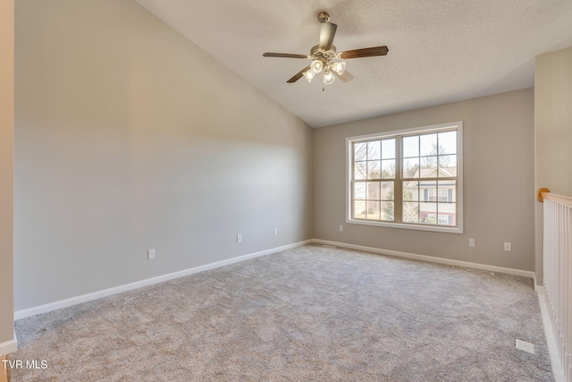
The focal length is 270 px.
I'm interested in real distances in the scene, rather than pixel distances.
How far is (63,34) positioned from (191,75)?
1358 millimetres

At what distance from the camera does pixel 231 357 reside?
1835 millimetres

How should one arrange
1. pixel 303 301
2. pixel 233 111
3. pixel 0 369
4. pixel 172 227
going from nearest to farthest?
pixel 0 369
pixel 303 301
pixel 172 227
pixel 233 111

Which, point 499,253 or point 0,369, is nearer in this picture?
point 0,369

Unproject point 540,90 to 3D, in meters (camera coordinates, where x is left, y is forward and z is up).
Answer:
(-2.80, 2.97, 1.10)

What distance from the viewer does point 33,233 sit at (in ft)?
8.10

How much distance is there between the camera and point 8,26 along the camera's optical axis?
1859mm

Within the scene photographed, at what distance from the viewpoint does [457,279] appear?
3.39 meters

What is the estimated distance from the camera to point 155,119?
328 centimetres

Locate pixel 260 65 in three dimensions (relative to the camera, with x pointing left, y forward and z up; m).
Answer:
(0.37, 3.87, 1.80)

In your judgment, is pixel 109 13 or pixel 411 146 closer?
pixel 109 13

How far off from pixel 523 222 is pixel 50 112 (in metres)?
5.54

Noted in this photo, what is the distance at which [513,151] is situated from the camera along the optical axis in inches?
141

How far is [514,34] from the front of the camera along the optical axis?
268cm

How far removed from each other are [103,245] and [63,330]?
2.97 feet

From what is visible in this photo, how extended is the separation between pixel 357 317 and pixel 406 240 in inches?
99.5

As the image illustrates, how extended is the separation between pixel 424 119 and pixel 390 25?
2.01 meters

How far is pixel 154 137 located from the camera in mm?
3275

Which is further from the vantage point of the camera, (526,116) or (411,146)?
(411,146)

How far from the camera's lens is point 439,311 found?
2510 mm

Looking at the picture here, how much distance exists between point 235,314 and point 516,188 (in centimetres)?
386

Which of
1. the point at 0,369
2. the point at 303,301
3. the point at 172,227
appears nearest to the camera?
the point at 0,369

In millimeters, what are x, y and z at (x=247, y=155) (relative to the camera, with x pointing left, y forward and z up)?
(630, 4371, 579)
